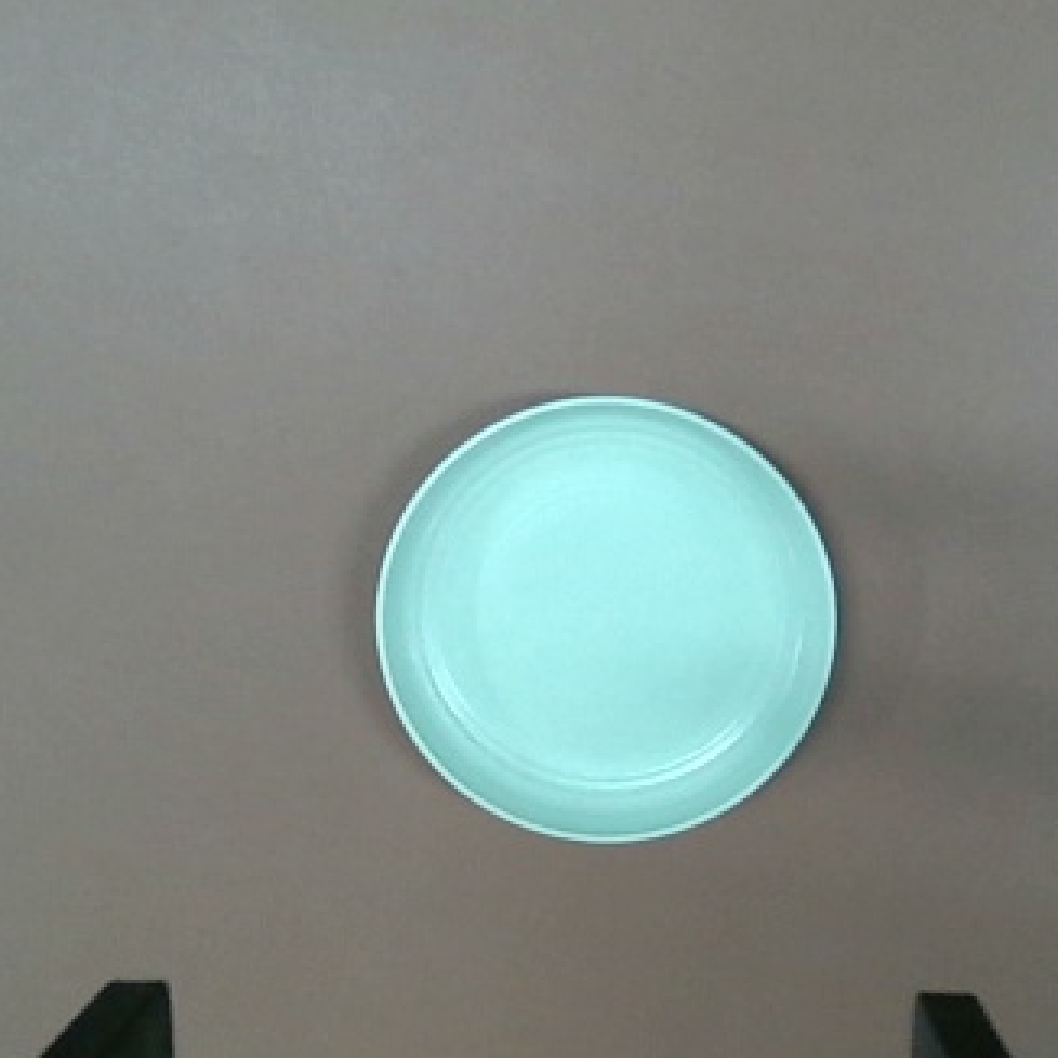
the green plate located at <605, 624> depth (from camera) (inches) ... 22.4
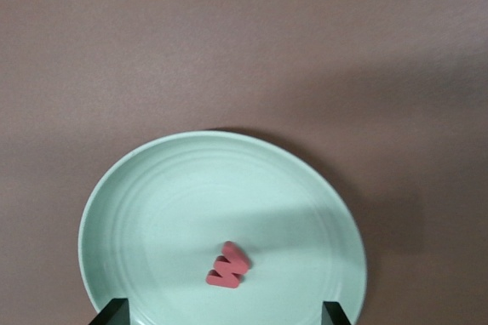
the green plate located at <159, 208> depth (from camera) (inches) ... 9.5
